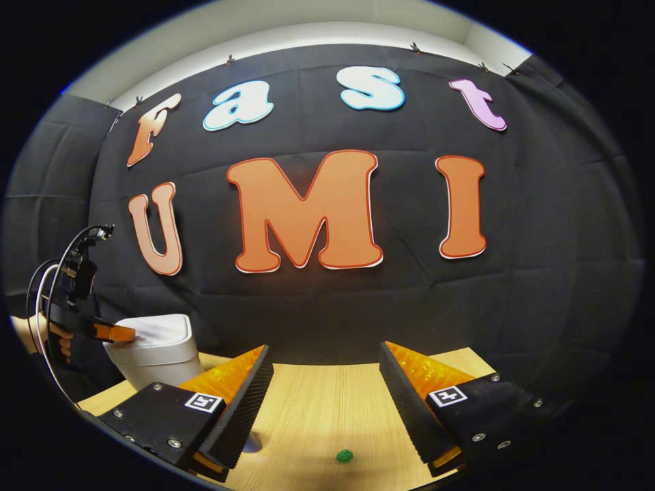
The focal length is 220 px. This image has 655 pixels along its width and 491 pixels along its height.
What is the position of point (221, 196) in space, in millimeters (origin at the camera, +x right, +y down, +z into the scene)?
(-343, -183, 637)

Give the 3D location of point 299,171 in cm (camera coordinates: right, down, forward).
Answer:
(-8.3, -25.3, 62.1)

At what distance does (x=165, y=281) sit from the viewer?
0.665 m

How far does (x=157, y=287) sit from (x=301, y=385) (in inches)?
26.98

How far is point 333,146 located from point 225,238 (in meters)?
0.473

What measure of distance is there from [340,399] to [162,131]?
1280mm

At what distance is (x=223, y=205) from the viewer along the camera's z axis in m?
0.641

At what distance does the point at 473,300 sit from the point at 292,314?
2.152 ft

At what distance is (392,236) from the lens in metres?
0.628

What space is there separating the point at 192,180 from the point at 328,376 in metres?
0.891

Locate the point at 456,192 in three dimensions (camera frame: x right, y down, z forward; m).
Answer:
(0.420, -0.196, 0.602)

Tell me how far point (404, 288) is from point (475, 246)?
0.997 ft

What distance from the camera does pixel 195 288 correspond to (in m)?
0.669

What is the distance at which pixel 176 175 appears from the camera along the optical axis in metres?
0.622

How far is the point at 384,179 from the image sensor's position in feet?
1.994

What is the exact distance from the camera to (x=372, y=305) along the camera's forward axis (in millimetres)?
654

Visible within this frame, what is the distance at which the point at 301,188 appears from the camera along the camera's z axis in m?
0.629

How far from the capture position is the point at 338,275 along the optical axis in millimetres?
644
